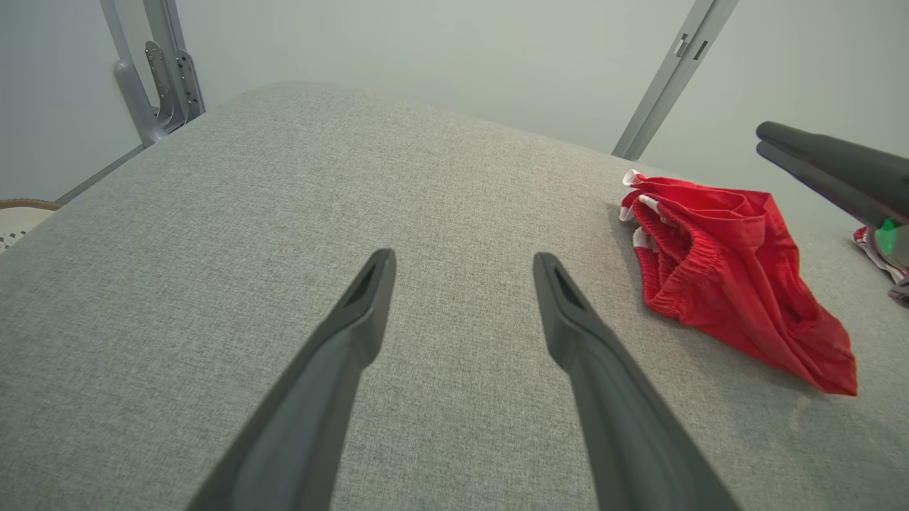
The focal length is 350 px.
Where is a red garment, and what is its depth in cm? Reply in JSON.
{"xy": [718, 253], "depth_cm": 23.4}
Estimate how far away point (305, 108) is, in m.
0.380
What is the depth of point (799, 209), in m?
0.831
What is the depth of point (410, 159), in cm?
34.2
